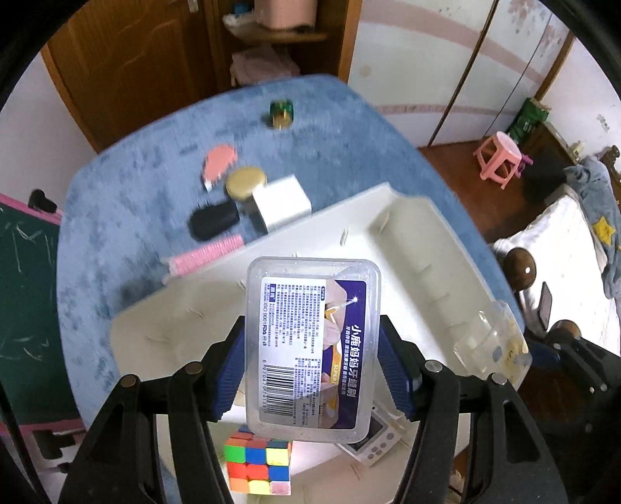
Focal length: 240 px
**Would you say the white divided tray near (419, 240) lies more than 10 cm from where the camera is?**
Yes.

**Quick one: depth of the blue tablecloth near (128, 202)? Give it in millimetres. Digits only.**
280

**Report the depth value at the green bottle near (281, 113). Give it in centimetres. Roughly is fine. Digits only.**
32

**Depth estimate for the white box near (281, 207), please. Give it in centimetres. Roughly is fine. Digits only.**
25

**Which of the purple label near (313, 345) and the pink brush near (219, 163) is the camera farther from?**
pink brush

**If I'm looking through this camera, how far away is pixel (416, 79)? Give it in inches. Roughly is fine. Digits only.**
30

